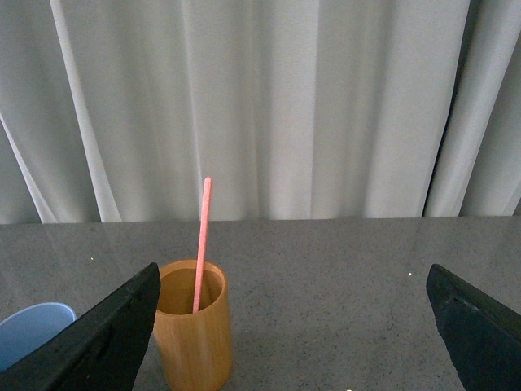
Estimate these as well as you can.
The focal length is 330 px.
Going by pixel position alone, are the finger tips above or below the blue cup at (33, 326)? Above.
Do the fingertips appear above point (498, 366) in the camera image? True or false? True.
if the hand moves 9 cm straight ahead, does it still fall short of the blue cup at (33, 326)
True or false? True.
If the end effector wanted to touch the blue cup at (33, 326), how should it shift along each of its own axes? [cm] 23.9 cm left, 20.5 cm down and 14.2 cm forward.
